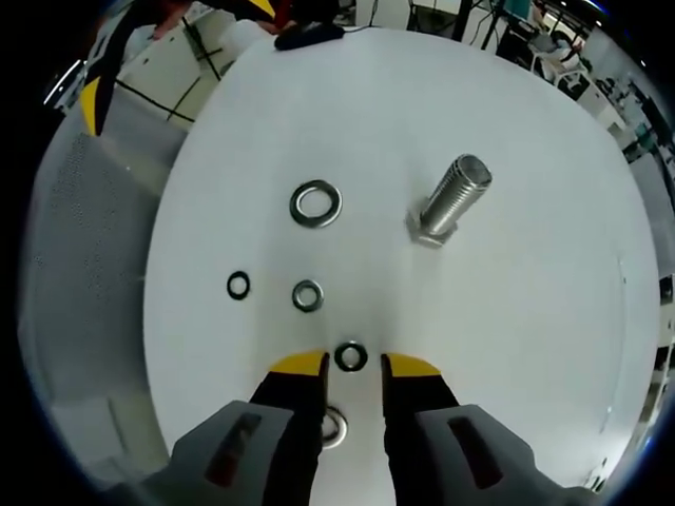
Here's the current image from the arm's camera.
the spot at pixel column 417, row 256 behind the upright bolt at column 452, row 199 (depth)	4.3 centimeters
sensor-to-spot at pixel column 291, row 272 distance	13.3 centimeters
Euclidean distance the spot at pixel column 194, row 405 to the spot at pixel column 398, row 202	20.9 centimeters
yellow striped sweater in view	no
